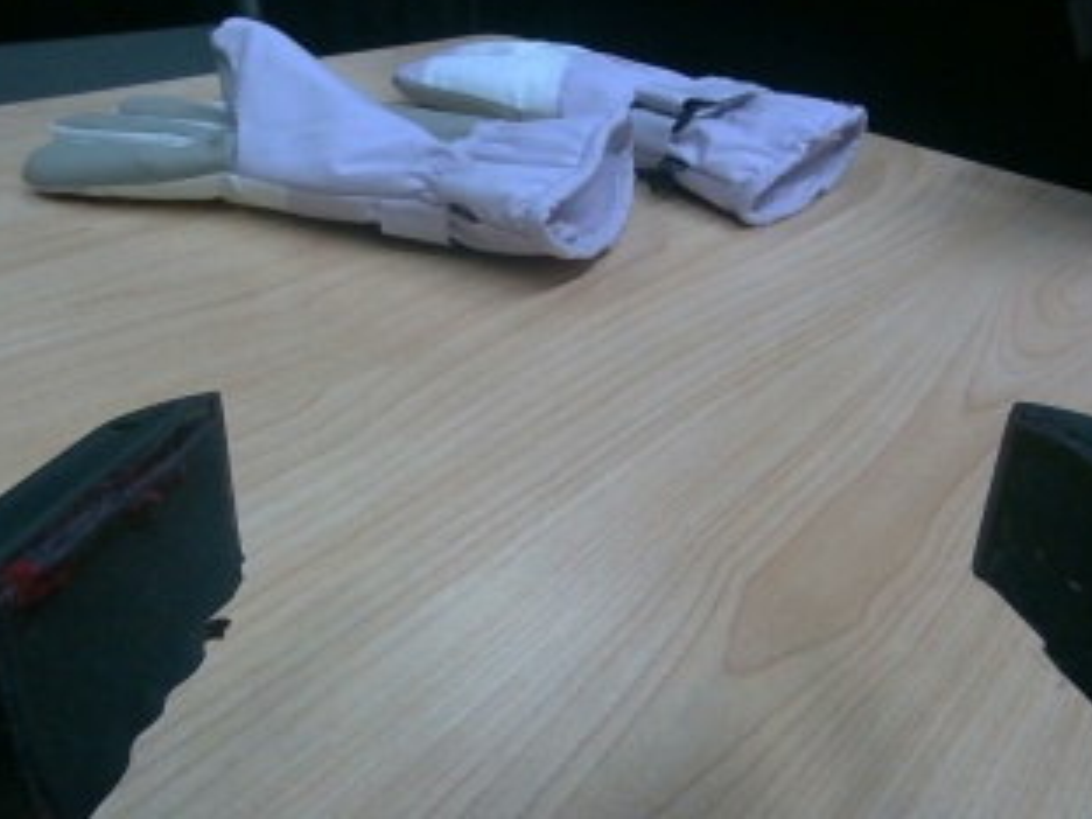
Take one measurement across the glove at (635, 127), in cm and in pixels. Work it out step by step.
Real span ~ 24.0 cm
Endpoints: (397, 76), (842, 173)
Apparent span = sqrt((842 - 397)**2 + (173 - 76)**2) = 455 px
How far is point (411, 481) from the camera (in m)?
0.19
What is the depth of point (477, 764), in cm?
13.2
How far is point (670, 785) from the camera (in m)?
0.13
